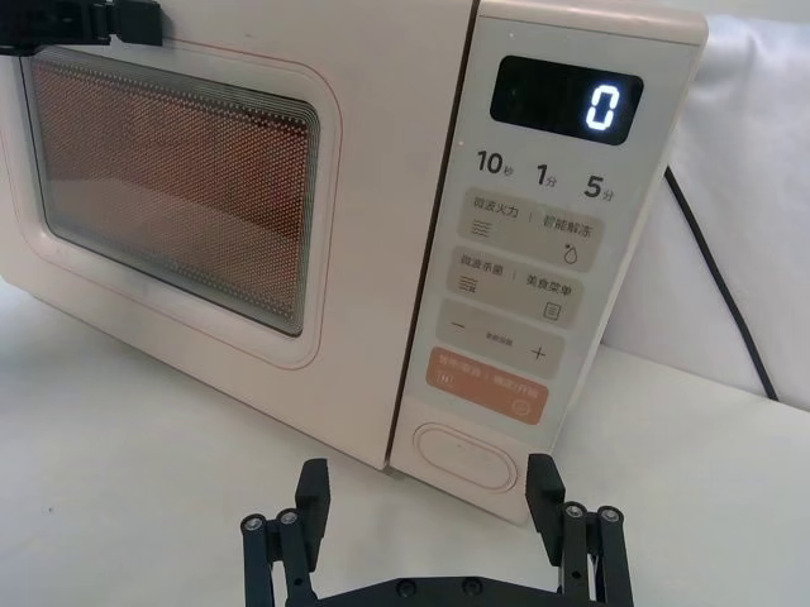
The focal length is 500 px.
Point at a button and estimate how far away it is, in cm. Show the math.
Location: (467, 457)
Edge pixels: (414, 434), (515, 481)
Size in pixels = sqrt((515 - 414)**2 + (481 - 434)**2) = 111 px
Real size ~ 5.7 cm
Distance from the camera = focal length * real size / size in pixels = 500 * 5.7 / 111 = 25.7 cm
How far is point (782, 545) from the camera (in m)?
0.300
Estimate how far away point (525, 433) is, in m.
0.241
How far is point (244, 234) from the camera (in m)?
0.280
